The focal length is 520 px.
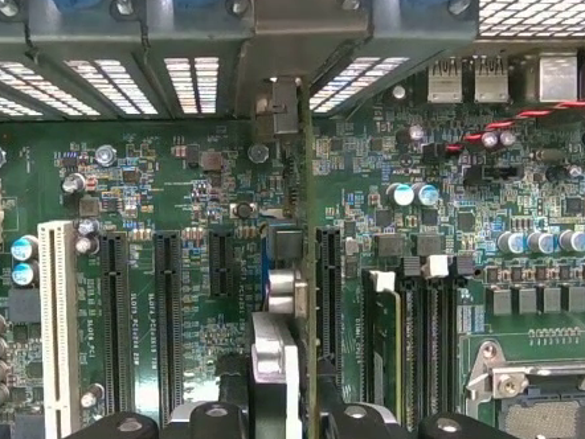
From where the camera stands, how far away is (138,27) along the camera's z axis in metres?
0.090

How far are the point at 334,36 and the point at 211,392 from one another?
15.3 centimetres

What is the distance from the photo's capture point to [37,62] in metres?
0.101

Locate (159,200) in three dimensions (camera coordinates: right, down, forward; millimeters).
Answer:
(-51, -7, 198)

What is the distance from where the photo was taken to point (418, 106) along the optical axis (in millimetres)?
209

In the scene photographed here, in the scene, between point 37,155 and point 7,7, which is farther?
point 37,155

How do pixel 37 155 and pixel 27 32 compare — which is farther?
pixel 37 155

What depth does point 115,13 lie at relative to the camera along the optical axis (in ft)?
0.289

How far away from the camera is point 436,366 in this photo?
21.6cm

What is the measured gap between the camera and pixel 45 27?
8.7 centimetres

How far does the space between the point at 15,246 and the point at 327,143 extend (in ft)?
0.410

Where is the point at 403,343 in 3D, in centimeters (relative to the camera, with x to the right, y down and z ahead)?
(4.4, 4.9, 21.4)

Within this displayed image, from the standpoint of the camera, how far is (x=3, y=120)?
0.607 feet

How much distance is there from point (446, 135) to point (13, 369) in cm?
19.3

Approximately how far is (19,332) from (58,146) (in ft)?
0.241

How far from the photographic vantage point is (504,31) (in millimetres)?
169

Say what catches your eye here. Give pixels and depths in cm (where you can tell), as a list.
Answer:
- CPU socket (553, 392): 22.4 cm
- green motherboard (183, 181): 19.9 cm
- gpu (278, 369)
